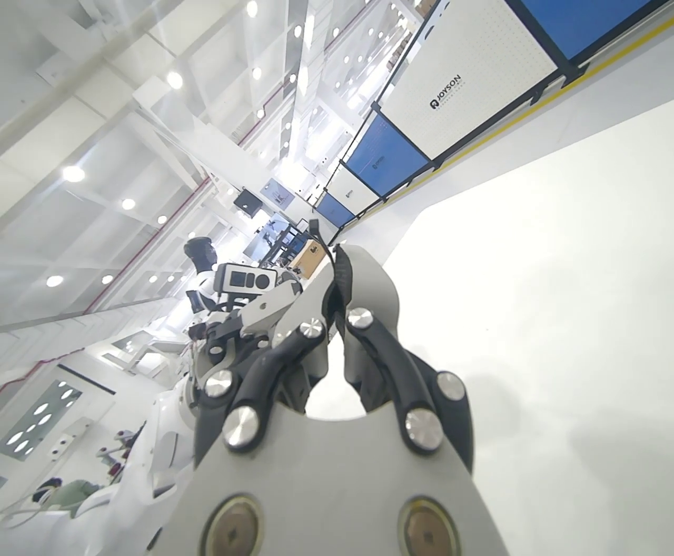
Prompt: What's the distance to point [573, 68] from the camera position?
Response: 1.58 m

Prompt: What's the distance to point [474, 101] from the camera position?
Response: 2.08 m

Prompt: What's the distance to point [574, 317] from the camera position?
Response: 0.21 m

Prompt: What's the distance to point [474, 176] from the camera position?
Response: 2.01 m

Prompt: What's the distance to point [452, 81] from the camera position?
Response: 2.05 m

